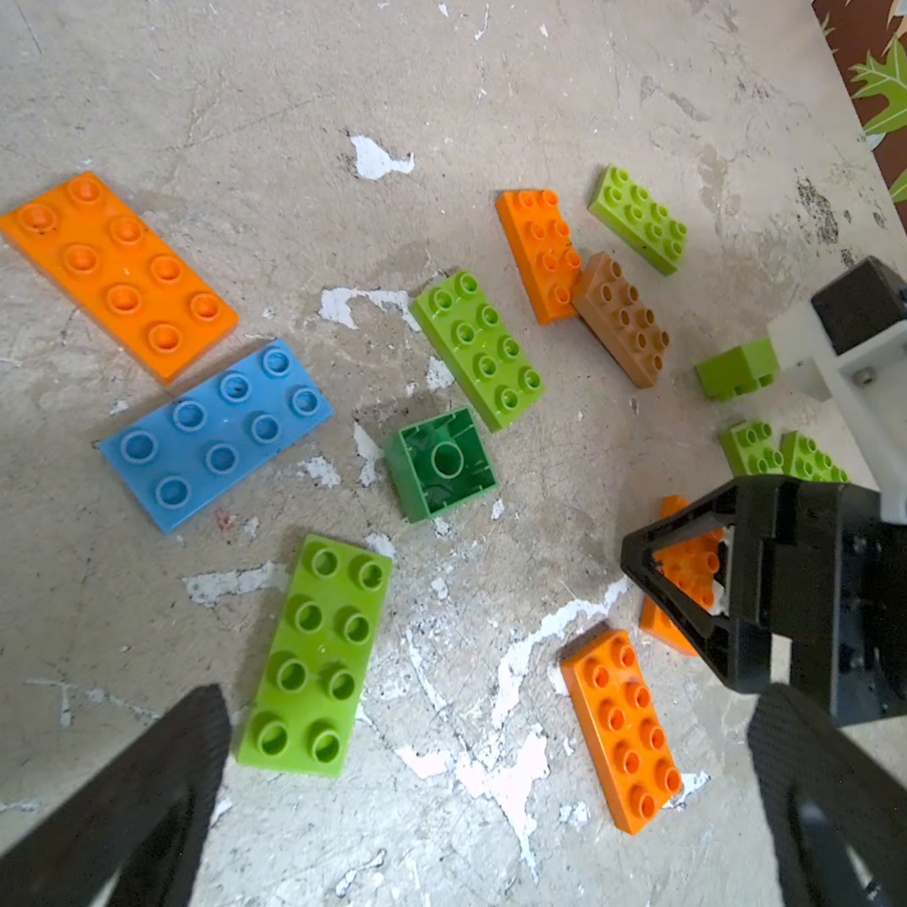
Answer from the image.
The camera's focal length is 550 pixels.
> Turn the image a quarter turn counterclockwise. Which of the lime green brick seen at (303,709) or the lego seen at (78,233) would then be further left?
the lego
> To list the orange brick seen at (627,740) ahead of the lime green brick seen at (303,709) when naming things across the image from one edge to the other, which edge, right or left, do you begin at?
right
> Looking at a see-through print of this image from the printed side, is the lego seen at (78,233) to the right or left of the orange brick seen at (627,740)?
left
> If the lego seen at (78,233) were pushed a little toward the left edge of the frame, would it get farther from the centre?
yes
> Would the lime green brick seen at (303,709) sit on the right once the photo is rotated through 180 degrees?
yes
